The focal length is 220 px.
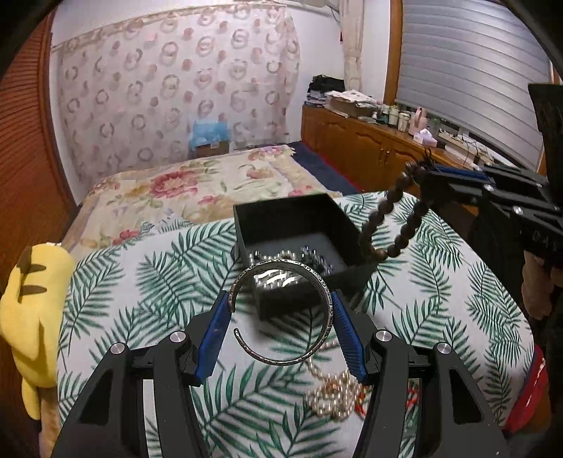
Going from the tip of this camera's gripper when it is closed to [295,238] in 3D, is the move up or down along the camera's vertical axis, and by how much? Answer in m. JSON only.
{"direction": "up", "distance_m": 0.037}

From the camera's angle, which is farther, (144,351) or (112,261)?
(112,261)

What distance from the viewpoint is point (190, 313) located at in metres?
0.207

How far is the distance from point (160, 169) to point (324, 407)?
138.6 cm

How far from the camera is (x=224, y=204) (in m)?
0.856

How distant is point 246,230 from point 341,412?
0.763 feet

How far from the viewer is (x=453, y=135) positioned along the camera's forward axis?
1097mm

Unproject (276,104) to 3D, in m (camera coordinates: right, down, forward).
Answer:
(-0.046, -1.334, 1.830)

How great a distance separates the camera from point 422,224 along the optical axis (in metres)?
0.350

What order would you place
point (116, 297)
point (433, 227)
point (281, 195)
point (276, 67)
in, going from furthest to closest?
point (276, 67)
point (281, 195)
point (433, 227)
point (116, 297)

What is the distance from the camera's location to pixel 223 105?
1.676 metres

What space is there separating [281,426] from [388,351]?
0.453 ft

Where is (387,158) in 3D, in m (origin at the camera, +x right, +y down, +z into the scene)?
(0.747, -0.574, 1.310)

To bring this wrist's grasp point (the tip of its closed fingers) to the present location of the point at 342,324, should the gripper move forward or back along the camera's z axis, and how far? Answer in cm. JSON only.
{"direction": "back", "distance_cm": 3.8}

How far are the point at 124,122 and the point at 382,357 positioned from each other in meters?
2.153

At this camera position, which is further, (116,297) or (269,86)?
(269,86)

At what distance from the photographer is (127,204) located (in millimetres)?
840

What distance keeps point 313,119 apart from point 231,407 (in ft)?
7.404

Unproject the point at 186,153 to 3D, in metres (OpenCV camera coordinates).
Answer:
(-0.898, -0.821, 1.790)

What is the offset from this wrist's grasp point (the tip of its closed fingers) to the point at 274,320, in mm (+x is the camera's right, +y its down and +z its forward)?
(-7, 47, 81)

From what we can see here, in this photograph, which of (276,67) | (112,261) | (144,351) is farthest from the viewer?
(276,67)

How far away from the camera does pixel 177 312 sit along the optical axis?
0.206 metres

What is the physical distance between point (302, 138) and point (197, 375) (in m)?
2.433

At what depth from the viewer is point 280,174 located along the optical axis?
1.100 m

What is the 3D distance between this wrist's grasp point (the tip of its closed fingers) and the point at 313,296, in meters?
0.085

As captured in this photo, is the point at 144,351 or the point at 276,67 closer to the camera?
the point at 144,351

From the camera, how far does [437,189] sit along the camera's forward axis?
112mm
